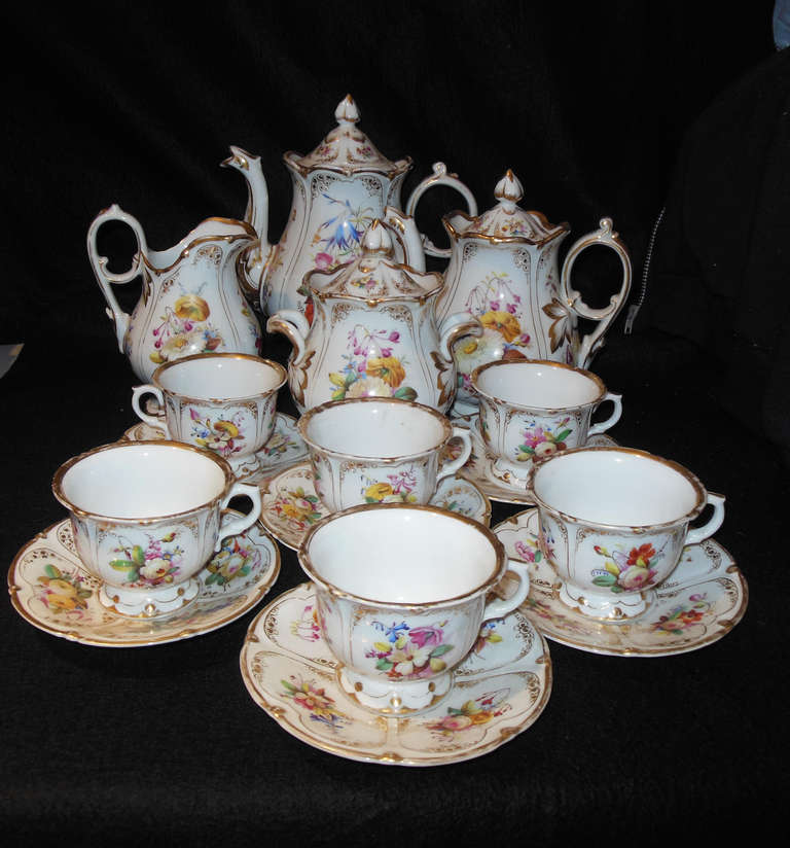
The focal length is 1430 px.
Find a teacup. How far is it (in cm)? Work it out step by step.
Position in the image: (404, 598)
Edge pixels: (365, 705), (435, 507)
Apparent span = √((435 - 365)² + (705 - 507)²) = 210 px
Actual span ≈ 10.9 cm
Distance from the camera = focal length × actual span / apparent span = 1430 × 10.9 / 210 = 74.2 cm
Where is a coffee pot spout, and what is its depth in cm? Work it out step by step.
Position in the image: (252, 217)
Edge pixels: (246, 151), (256, 297)
Apparent span = √((256 - 246)² + (297 - 151)²) = 146 px
Actual span ≈ 11.0 cm
Distance from the camera = focal length × actual span / apparent span = 1430 × 11.0 / 146 = 107.7 cm
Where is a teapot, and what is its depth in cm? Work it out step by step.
Position in the image: (325, 210)
Edge pixels: (247, 274), (407, 156)
Apparent span = √((407 - 247)² + (274 - 156)²) = 199 px
Actual span ≈ 14.4 cm
Distance from the camera = focal length × actual span / apparent span = 1430 × 14.4 / 199 = 103.5 cm
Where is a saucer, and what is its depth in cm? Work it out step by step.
Position in the image: (379, 737)
Edge pixels: (243, 675), (545, 703)
Apparent span = √((545 - 243)² + (703 - 675)²) = 303 px
Actual span ≈ 15.7 cm
Distance from the camera = focal length × actual span / apparent span = 1430 × 15.7 / 303 = 74.1 cm
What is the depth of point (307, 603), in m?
0.79
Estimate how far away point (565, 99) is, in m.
1.21
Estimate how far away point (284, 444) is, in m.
1.00
